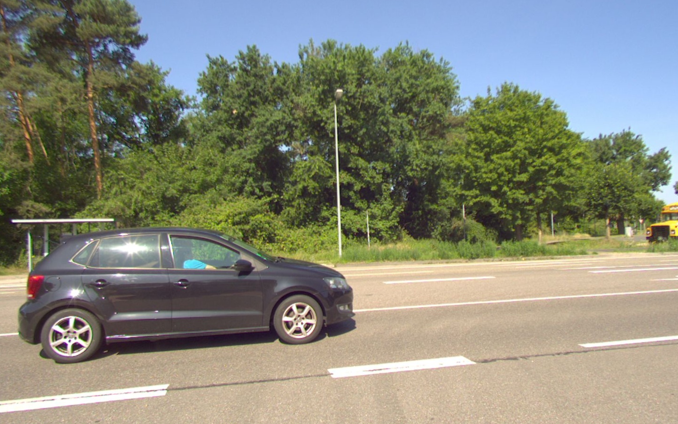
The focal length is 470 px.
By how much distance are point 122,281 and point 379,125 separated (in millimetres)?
26724

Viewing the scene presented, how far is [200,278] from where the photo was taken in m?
5.30

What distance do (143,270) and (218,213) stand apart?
19249mm

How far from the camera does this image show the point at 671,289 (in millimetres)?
9211

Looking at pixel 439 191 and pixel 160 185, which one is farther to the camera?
pixel 439 191

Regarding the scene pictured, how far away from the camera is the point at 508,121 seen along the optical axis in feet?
85.8

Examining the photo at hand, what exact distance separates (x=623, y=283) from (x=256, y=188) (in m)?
24.3

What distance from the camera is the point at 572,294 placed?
8.96 metres

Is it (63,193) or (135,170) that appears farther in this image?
(63,193)

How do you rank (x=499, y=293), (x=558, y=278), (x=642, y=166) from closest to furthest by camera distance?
(x=499, y=293) → (x=558, y=278) → (x=642, y=166)

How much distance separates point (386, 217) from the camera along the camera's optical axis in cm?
3242

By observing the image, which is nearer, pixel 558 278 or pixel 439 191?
pixel 558 278

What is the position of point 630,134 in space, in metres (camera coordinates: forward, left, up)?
(71.30, -43.96, 11.36)

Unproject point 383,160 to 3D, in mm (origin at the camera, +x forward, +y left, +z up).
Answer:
(32991, -3118, 3493)

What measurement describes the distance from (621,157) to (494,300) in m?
76.3

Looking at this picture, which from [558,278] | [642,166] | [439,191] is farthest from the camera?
[642,166]

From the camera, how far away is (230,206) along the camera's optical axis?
2500 centimetres

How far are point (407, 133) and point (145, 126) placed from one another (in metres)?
23.2

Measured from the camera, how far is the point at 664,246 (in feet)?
89.3

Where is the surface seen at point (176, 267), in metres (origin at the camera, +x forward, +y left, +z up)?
(5.12, 1.77, -0.58)

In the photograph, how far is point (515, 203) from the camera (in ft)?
83.9

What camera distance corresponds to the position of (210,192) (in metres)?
27.0

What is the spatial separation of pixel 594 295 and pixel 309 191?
932 inches
